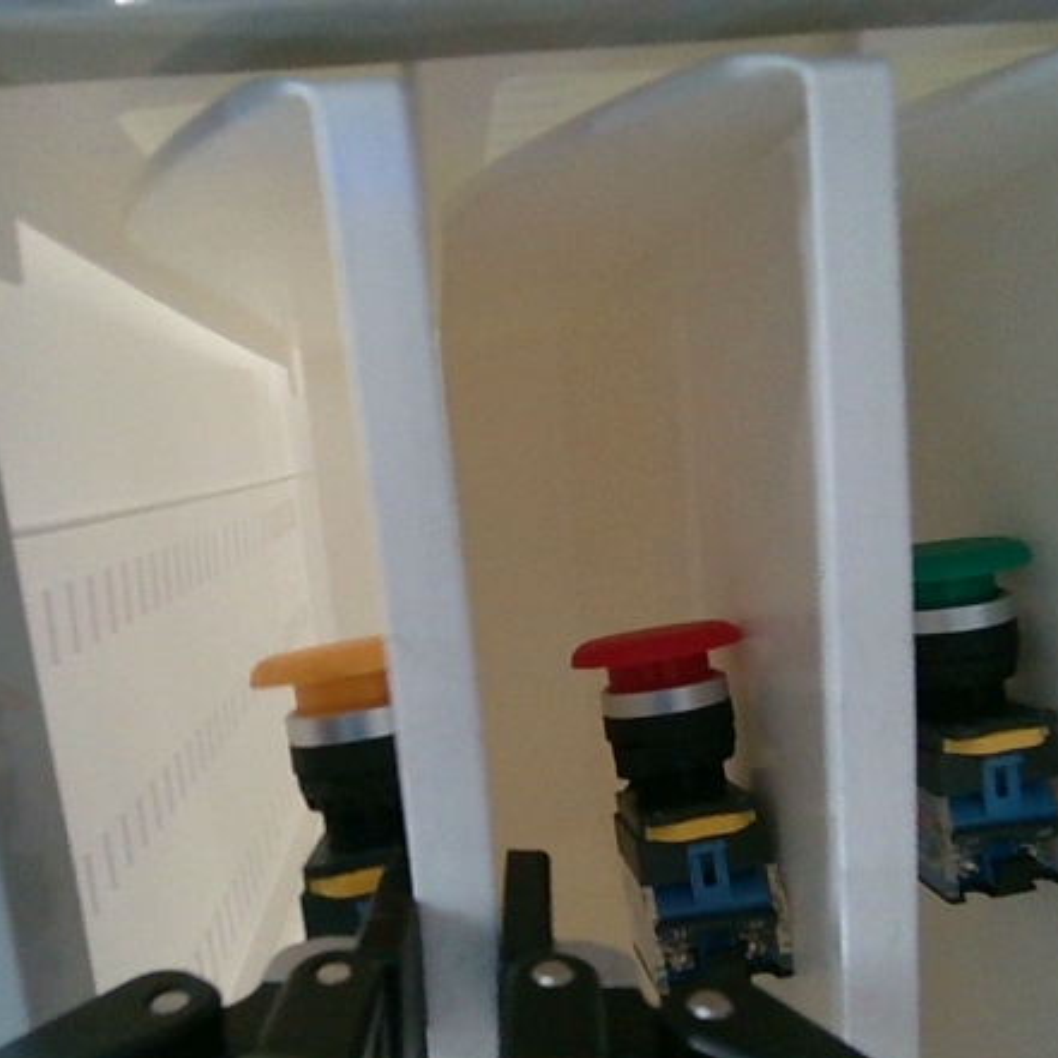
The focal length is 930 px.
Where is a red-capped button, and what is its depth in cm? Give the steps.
Position in the image: (653, 658)
Edges: (654, 630), (663, 689)
Span in the image = √((663 - 654)² + (689 - 630)²) = 60 px
Real span ≈ 1.3 cm
Distance = focal length · real span / span in the image = 930 · 1.3 / 60 = 20.1 cm
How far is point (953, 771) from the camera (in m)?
0.201
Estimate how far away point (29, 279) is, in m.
0.158
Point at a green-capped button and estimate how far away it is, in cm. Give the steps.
Position in the image: (953, 574)
Edges: (967, 539), (975, 603)
Span in the image = √((975 - 967)² + (603 - 539)²) = 64 px
Real span ≈ 1.5 cm
Distance = focal length · real span / span in the image = 930 · 1.5 / 64 = 21.8 cm
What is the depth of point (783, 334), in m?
0.146
